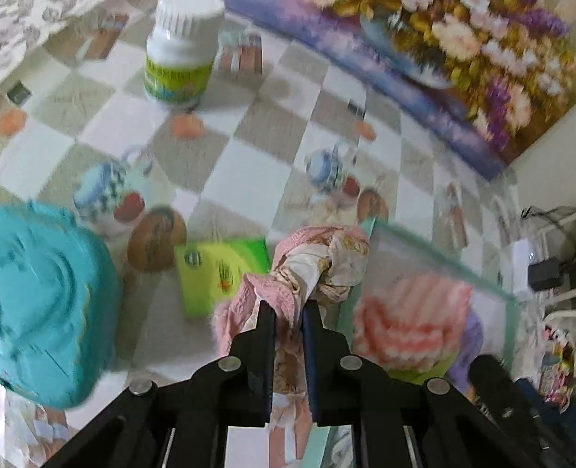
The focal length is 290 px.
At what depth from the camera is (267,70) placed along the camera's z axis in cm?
29.2

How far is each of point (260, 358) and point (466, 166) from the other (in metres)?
0.492

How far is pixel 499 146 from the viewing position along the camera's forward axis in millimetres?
382

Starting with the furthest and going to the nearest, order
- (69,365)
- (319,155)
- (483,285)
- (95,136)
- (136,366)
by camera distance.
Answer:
1. (483,285)
2. (319,155)
3. (95,136)
4. (136,366)
5. (69,365)

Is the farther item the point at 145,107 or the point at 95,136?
the point at 145,107

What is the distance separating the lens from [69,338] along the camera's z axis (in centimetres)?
8.1

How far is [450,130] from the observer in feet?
1.283

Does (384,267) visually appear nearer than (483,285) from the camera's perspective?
Yes

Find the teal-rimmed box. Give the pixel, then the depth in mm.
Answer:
(440, 261), 274 mm

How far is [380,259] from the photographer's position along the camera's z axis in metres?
0.260

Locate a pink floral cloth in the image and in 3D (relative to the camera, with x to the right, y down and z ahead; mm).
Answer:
[309, 261], at (9, 11, 117)

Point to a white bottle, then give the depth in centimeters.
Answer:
[184,51], 16.7 centimeters

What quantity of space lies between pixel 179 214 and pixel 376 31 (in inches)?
13.64

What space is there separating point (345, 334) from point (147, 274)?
5.84 inches

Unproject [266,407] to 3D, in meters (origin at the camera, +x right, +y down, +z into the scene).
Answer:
(-0.005, 0.043, 0.061)

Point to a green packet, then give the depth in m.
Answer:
(221,274), 0.178 m

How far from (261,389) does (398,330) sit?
0.582 ft

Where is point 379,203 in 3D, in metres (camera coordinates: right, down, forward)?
(0.096, -0.032, 0.289)

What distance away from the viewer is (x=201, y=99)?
0.244m

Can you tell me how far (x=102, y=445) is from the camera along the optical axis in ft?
0.131

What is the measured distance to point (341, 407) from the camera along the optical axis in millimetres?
60
